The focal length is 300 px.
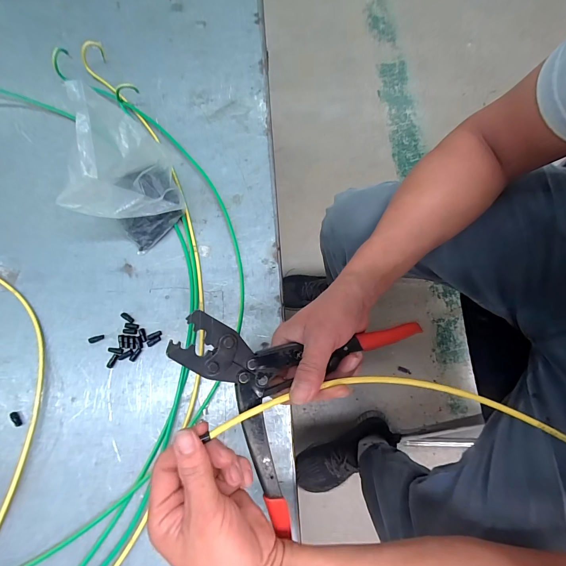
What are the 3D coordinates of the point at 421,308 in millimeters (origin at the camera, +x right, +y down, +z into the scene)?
(427, 80, 921)

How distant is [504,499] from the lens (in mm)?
321

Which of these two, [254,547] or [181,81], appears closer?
[254,547]

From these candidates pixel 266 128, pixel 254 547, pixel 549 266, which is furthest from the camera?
pixel 266 128

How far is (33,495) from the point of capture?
0.403m

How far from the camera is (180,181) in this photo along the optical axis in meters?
0.553

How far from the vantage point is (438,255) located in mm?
408

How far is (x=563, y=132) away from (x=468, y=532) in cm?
39.9

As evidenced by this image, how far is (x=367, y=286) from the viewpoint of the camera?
31.0 cm

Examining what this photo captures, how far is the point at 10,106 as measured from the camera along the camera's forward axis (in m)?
0.604

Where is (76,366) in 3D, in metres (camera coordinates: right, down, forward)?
(-0.313, 0.126, 0.452)

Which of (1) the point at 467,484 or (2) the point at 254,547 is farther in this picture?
(1) the point at 467,484

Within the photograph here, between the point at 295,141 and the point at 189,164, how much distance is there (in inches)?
23.70

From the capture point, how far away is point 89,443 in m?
0.419

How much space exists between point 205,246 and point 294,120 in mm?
908

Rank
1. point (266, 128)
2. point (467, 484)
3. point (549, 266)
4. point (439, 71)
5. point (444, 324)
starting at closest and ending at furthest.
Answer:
point (467, 484) → point (549, 266) → point (266, 128) → point (444, 324) → point (439, 71)

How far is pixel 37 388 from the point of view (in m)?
0.445

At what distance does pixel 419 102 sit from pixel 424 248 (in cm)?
110.1

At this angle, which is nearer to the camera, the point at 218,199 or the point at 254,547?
the point at 254,547

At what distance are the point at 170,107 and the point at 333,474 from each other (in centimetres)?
90.0

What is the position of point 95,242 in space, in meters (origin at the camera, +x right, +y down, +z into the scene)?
(-0.322, -0.070, 0.511)

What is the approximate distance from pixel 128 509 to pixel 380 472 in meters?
0.401

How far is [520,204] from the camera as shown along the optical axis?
1.280 ft
